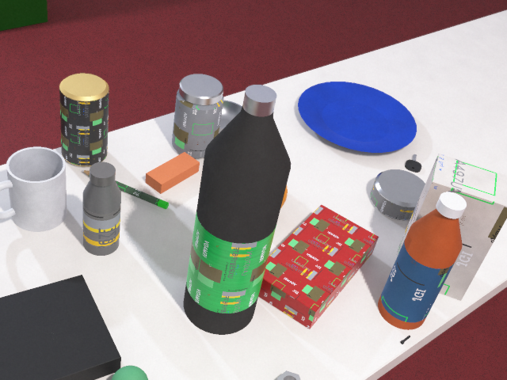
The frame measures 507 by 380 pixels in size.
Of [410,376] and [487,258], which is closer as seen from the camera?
[487,258]

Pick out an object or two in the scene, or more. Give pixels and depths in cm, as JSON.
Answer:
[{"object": "bottle", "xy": [423, 264], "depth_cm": 78.0}, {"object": "block", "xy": [172, 172], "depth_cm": 98.1}]

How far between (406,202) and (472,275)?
15.9cm

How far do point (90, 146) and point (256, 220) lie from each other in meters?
0.38

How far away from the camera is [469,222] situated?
2.714 feet

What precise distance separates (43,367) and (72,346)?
0.04m

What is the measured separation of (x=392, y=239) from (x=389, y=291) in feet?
0.49

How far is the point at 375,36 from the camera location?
2784mm

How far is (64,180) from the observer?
0.86m

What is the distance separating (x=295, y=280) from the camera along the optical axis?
0.84m

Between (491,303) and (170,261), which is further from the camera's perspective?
(491,303)

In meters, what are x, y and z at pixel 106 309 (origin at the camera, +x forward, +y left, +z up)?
(0.804, 0.174, -0.141)

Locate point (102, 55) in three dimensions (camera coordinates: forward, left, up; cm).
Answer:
(234.8, 52.2, 46.7)

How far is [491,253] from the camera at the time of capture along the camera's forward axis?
3.238ft

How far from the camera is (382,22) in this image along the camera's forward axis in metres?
2.90

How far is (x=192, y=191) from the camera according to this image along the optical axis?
3.233ft

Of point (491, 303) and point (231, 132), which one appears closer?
point (231, 132)

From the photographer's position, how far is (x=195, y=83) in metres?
0.99
